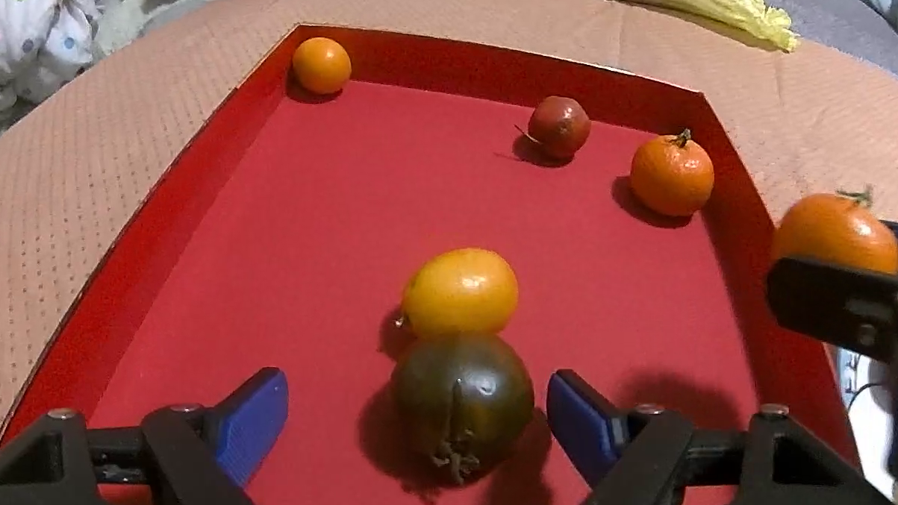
Turn the picture a full 360 degrees. Is the far-corner orange at (321,66) now to the left or right of the yellow-orange fruit at (461,293)?
Answer: left
Is it false or true that the far-corner orange at (321,66) lies on the side of the yellow-orange fruit at (461,293) opposite the right?
Answer: true
Suppose a depth sensor read the far-corner orange at (321,66) as exactly as far away as the dark green fruit at (461,405), and the reading for the dark green fruit at (461,405) was accurate. Was the reading for the far-corner orange at (321,66) too low or too high?
Answer: too low
In a nearest-first ordering of the yellow-orange fruit at (461,293) and the far-corner orange at (321,66) by distance from the camera, would placing the far-corner orange at (321,66) first be wrong or correct?
Answer: wrong
